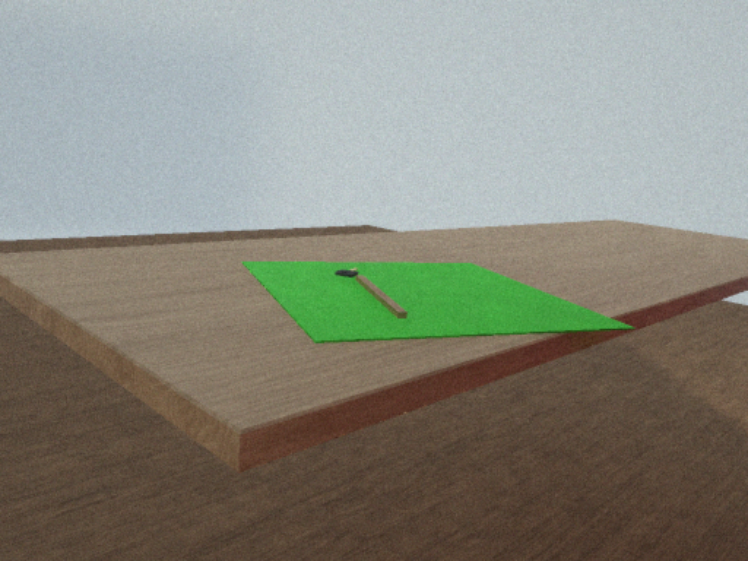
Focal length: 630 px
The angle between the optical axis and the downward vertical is 78 degrees.
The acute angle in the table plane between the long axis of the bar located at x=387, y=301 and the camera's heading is 17 degrees.
